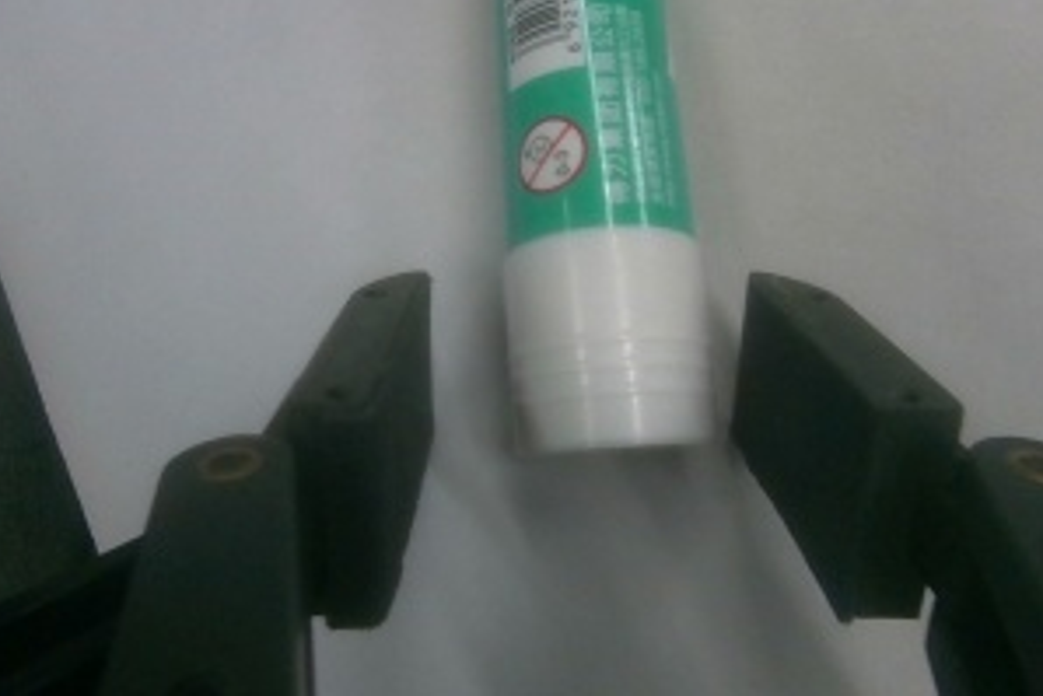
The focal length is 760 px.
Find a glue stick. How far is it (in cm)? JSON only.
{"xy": [603, 274], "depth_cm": 9.2}
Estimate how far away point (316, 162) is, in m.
0.12
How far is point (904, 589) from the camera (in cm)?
7.1
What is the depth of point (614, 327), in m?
0.09
